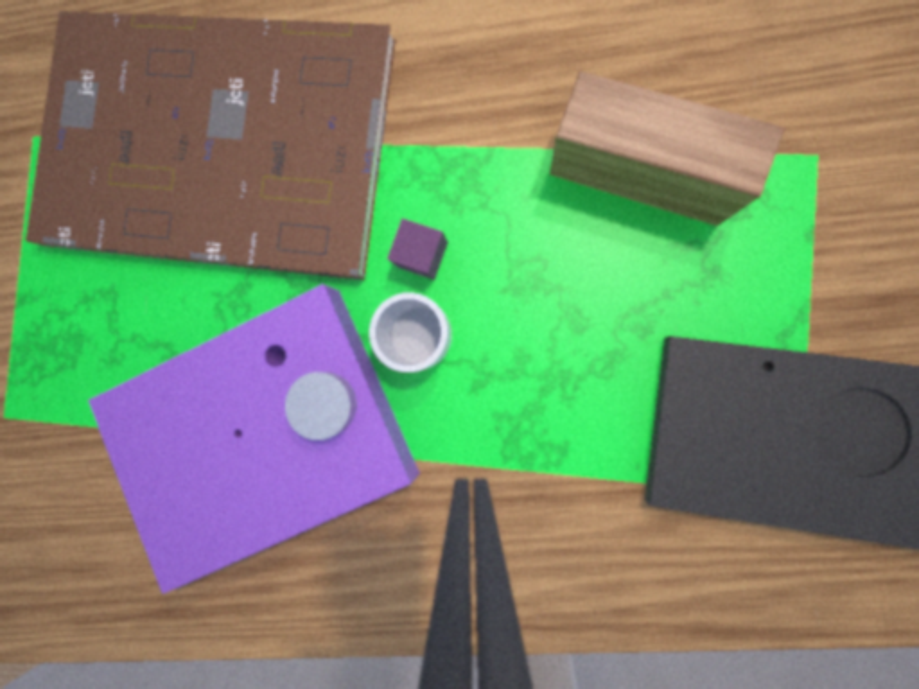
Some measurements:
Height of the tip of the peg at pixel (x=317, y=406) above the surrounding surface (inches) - 0.5 in
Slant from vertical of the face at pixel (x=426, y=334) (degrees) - 90 degrees
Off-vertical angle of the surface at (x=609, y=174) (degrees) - 0 degrees
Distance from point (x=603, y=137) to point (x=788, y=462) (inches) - 8.5 in
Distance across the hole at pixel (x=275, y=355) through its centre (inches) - 0.6 in
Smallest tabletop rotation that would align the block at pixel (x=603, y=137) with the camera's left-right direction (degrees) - 20 degrees
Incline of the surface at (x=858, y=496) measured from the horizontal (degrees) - 0 degrees
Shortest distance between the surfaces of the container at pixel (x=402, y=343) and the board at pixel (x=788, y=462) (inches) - 5.3 in
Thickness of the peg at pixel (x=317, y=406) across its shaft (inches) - 1.6 in
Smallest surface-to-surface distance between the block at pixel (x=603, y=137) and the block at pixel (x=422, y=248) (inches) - 3.1 in
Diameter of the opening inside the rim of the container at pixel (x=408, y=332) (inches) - 1.6 in
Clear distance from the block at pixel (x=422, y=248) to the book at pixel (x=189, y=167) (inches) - 0.8 in
